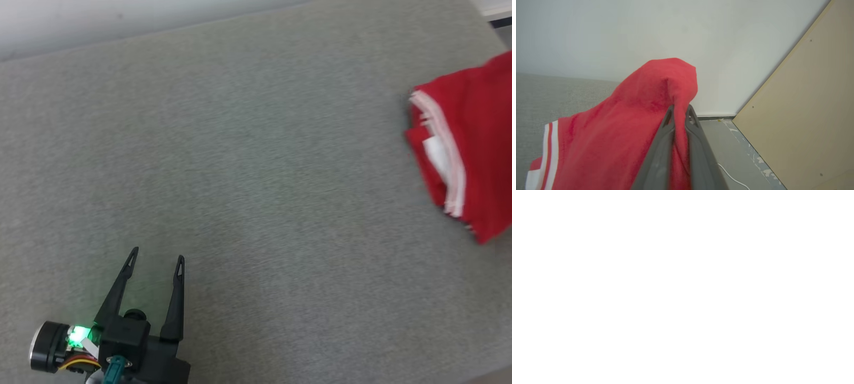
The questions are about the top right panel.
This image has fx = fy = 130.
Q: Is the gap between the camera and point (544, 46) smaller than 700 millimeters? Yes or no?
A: Yes.
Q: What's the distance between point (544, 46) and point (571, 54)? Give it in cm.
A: ~6.8 centimeters.
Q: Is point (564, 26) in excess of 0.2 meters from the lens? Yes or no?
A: Yes.
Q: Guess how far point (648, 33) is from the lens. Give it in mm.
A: ~419 millimeters.
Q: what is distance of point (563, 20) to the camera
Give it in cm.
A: ~34.6 centimeters.
